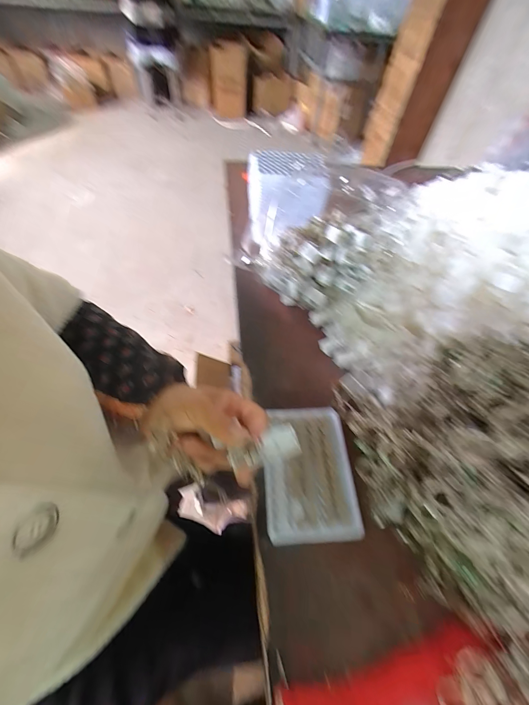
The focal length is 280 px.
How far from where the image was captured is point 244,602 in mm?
342

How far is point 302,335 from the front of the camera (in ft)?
1.452

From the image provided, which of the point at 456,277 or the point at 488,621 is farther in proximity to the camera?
the point at 456,277

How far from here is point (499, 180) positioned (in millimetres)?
498

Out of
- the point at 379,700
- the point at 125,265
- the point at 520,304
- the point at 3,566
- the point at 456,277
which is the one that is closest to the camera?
the point at 3,566

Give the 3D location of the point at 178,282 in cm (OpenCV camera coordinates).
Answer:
(-49.1, -40.0, 156.4)

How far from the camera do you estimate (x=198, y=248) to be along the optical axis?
170.4 centimetres

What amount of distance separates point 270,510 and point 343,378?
0.191m

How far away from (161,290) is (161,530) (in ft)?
4.369

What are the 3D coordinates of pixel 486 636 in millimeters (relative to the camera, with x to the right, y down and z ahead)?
(179, 230, 222)

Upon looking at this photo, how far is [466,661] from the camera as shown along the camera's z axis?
0.220m

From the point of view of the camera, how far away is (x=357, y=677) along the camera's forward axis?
222 mm

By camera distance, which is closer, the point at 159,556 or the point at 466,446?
the point at 466,446

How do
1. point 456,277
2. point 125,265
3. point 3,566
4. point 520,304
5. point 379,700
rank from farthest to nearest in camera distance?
point 125,265
point 456,277
point 520,304
point 379,700
point 3,566

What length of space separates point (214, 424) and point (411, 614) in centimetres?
24.3

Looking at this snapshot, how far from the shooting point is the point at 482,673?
0.699ft

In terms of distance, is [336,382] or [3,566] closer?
[3,566]

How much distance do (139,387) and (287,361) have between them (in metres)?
0.225

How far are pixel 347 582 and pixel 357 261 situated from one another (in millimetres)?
373

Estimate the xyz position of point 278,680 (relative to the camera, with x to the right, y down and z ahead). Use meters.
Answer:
(0.011, 0.261, 0.219)

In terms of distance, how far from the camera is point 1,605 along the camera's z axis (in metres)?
0.141

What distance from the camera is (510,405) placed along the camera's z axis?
22.6 cm

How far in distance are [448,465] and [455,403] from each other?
0.058 m
